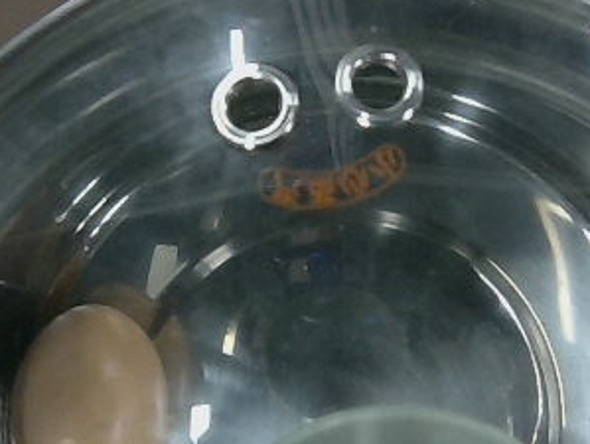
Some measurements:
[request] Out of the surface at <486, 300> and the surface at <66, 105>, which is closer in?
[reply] surface at <66, 105>
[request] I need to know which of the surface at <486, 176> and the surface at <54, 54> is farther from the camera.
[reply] surface at <486, 176>
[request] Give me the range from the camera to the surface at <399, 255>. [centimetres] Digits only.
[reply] 26.0
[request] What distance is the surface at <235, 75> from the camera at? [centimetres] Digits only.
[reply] 21.2
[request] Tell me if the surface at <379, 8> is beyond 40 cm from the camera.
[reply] nope
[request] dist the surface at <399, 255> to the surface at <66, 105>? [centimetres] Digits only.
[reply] 10.6
